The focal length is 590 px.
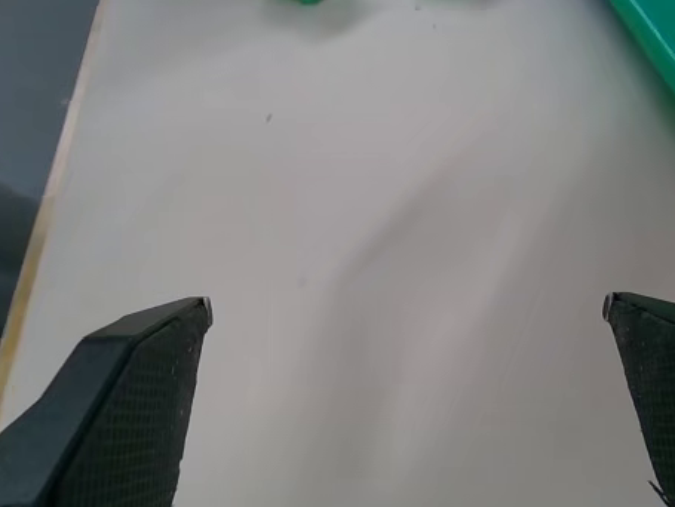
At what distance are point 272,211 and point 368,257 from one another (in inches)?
1.56

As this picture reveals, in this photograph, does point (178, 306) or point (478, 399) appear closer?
point (178, 306)

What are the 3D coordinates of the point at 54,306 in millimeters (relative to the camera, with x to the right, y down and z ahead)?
(-88, 17, 190)

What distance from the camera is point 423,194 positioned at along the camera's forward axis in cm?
20.3

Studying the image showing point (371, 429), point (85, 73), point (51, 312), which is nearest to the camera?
point (371, 429)

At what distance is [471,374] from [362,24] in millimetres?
182

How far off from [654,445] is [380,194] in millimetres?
136

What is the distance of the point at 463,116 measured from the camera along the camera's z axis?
0.23 metres

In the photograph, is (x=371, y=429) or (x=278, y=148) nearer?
(x=371, y=429)

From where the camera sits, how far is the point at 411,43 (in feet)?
0.86

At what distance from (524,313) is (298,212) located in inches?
3.25

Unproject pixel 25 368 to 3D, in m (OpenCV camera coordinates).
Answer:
(-0.090, 0.033, 0.176)

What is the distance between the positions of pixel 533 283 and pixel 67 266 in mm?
150

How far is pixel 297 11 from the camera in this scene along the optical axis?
28.4 centimetres

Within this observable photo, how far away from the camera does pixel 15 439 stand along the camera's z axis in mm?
62

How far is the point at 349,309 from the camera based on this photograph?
17.7 cm

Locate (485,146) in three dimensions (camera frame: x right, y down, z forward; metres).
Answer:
(0.055, -0.040, 0.216)

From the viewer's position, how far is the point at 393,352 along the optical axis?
16.7cm

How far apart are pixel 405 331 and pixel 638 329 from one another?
0.09m

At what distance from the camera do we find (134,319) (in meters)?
0.09

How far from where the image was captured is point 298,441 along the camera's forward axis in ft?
0.50

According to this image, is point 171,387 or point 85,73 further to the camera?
point 85,73

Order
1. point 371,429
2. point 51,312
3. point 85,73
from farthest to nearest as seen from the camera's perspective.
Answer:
point 85,73 → point 51,312 → point 371,429
